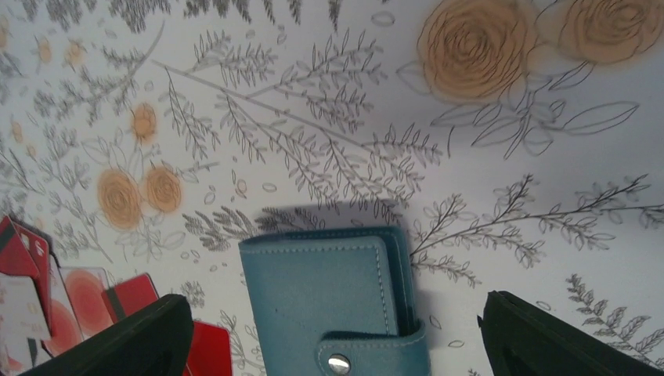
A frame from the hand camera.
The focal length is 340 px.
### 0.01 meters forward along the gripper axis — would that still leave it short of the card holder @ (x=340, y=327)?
Yes

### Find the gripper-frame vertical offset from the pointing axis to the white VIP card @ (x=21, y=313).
Down 0.137 meters

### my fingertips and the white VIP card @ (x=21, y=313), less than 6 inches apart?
No

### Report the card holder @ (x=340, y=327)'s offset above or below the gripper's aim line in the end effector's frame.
Down 0.040 meters

